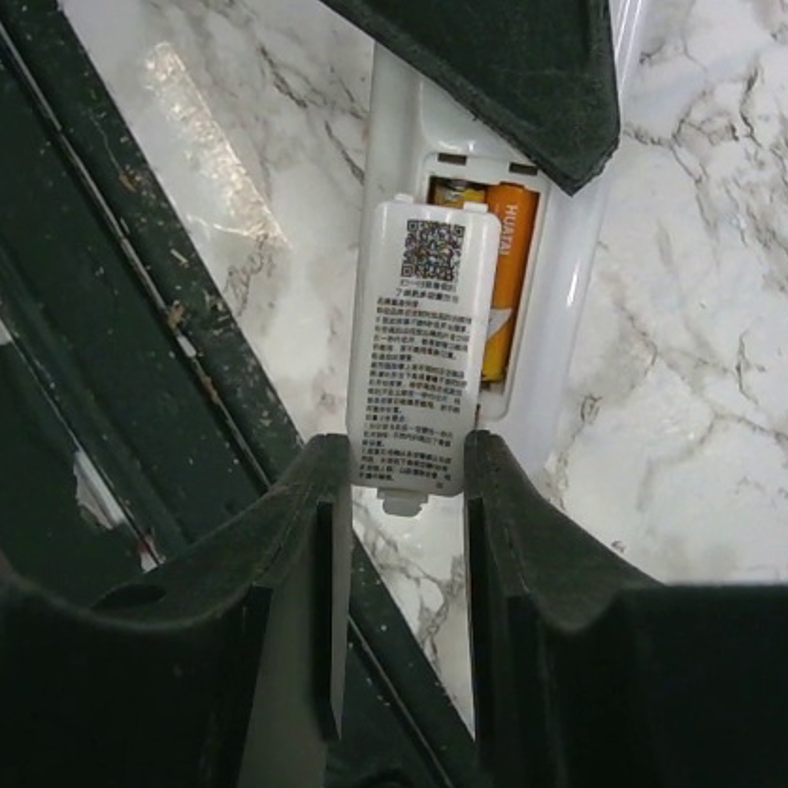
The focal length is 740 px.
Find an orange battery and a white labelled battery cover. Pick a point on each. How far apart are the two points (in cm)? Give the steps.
Orange battery: at (509, 272), depth ~ 14.6 cm
White labelled battery cover: at (425, 338), depth ~ 13.9 cm
Difference across the image ~ 2.1 cm
Depth difference = 14.6 - 13.9 = 0.7 cm
Straight-line distance = sqrt(difference across the image**2 + depth difference**2) = sqrt(2.1**2 + 0.7**2) = 2.2 cm
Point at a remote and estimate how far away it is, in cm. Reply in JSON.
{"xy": [396, 140], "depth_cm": 13.9}
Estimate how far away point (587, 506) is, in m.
0.343
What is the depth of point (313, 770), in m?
0.093
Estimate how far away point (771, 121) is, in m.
0.309
